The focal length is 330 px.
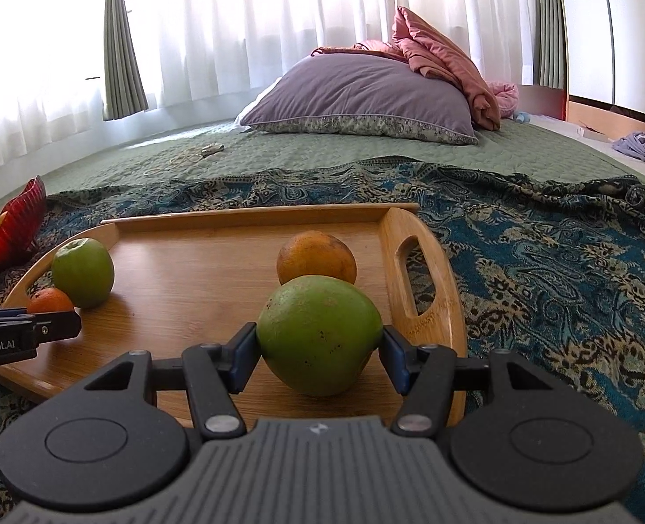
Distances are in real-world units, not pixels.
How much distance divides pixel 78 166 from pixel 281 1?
116.0 cm

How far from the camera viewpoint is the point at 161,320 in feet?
0.701

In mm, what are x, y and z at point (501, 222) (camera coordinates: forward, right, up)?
(304, 185, 40)

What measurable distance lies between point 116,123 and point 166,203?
5.017 feet

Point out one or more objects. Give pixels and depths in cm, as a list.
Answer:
- green mango [319,332]: 11.5 cm

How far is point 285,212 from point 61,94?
58.65 inches

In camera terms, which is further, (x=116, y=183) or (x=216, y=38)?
(x=216, y=38)

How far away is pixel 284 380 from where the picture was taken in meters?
0.125

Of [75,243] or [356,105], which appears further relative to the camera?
[356,105]

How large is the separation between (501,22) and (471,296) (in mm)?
1627

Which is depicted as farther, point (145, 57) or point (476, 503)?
point (145, 57)

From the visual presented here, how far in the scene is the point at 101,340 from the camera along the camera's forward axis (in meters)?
0.196

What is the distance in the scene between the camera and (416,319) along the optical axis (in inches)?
7.18

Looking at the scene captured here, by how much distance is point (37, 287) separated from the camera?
258 millimetres

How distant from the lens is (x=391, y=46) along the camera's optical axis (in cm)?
91.8

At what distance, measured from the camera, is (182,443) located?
50 millimetres

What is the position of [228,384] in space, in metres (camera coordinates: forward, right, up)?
(0.091, -0.028, -0.037)

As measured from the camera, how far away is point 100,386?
0.223ft
